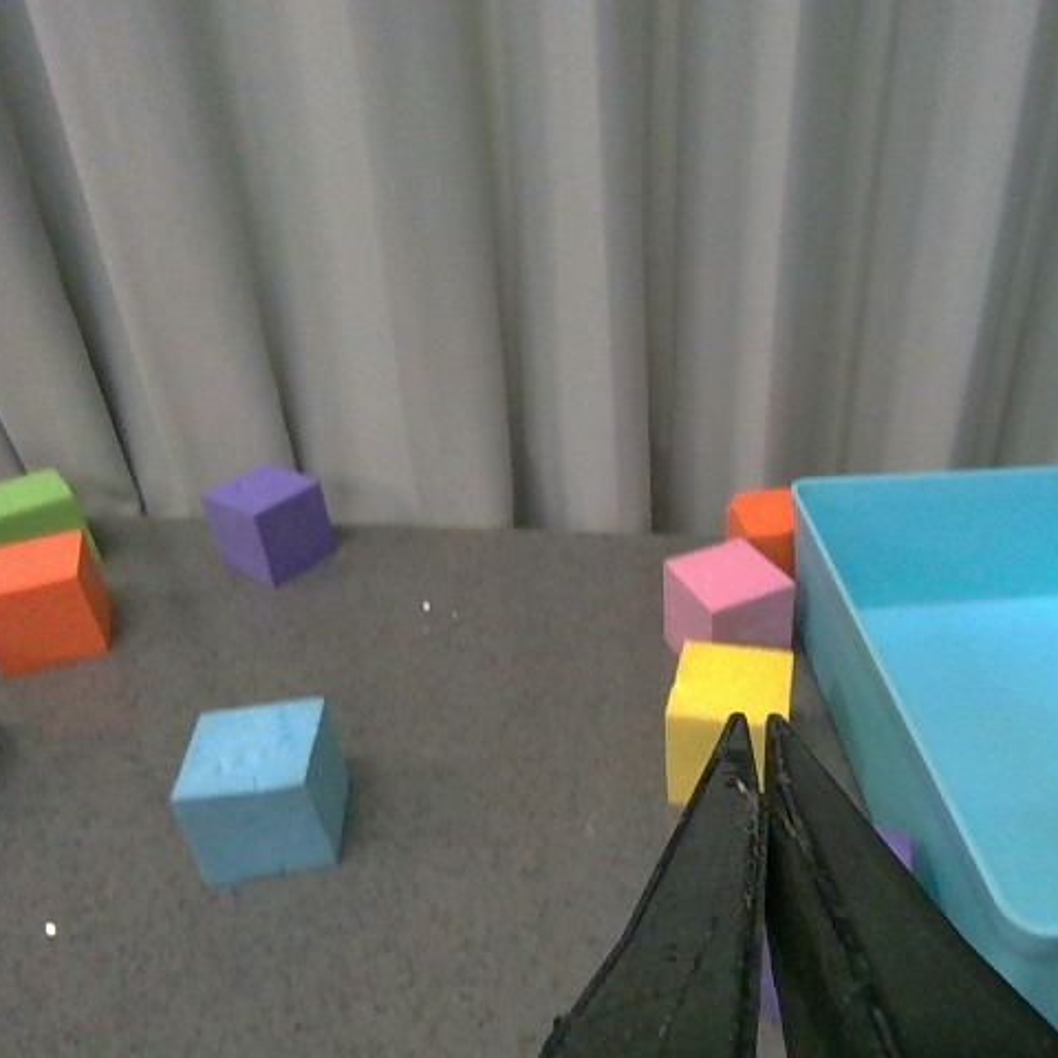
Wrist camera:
open gripper how much for the lone block?

Looks like 8.1 cm.

